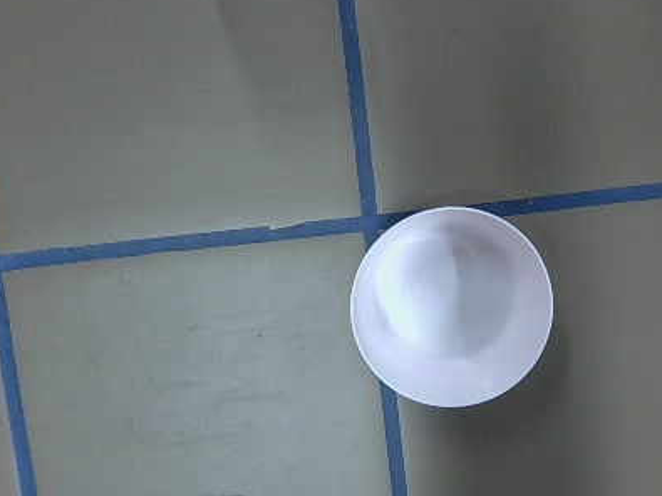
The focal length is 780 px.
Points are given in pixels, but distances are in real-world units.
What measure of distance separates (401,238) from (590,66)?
0.161 m

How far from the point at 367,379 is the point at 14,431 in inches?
9.12

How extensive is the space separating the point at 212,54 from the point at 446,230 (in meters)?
0.182

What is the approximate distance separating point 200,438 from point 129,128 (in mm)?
204

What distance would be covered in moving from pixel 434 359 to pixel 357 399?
5.8 cm

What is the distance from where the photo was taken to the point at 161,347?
51.7cm

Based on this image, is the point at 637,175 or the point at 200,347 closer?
the point at 637,175

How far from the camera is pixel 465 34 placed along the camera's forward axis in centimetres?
47.5

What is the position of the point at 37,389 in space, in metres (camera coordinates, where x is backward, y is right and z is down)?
(-0.527, -0.188, 0.091)

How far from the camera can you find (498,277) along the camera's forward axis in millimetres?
487

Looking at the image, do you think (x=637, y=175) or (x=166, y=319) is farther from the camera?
(x=166, y=319)

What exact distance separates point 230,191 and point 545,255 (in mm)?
205

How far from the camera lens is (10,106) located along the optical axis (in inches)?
19.85

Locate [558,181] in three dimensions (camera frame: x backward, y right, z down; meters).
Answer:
(-0.482, 0.145, -0.042)

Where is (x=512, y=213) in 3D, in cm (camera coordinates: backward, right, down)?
(-48.7, 11.5, -2.2)

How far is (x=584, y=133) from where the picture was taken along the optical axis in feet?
1.565

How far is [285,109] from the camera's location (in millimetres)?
491

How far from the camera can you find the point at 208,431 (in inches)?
20.54

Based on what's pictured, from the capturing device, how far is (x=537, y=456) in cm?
50.6

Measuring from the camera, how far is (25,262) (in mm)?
516
